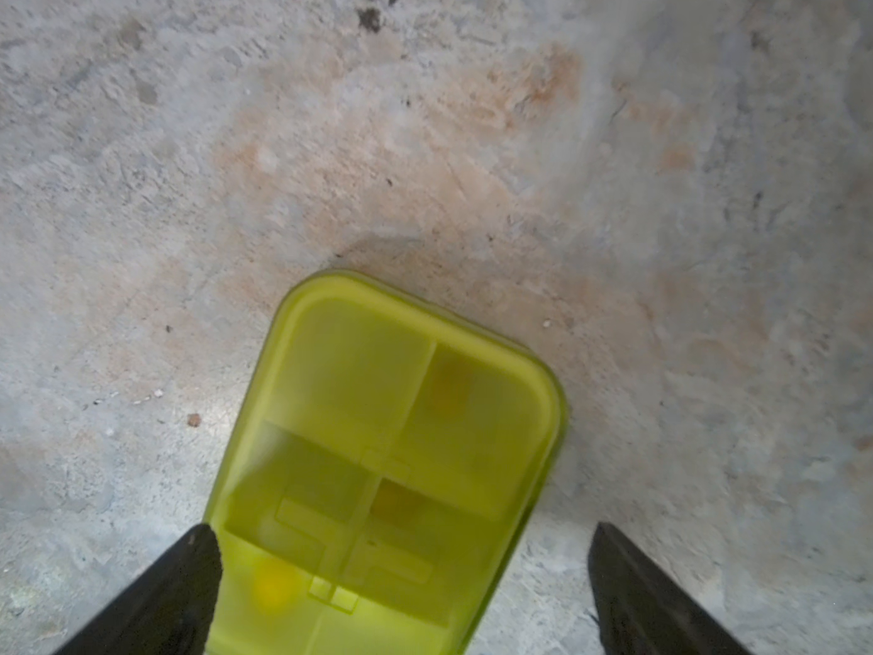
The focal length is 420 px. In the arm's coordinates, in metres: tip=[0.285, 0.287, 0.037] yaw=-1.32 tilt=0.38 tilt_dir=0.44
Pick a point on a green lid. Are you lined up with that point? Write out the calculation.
Green lid: at (400, 428)
Going straight down, the gripper lands at: (401, 524)
Offset right in the image: about 0.000 m
Offset up in the image: about 0.023 m
Image right, in the arm's axes = (cos(yaw), sin(yaw)) = (cos(-1.32), sin(-1.32)) = (0.248, -0.969)
Image up, in the arm's axes = (-sin(yaw), cos(yaw)) = (0.969, 0.248)
Move = offset right * image right + offset up * image up = 0.000 * (0.248, -0.969) + 0.023 * (0.969, 0.248) = (0.022, 0.006) m
Goal = tip + move = (0.285, 0.287) + (0.022, 0.006) = (0.307, 0.293) m
Length of the move = sqrt(0.022^2 + 0.006^2) = 0.023 m
Lined up (within 0.02 m)? 0.023 >= 0.02, so no
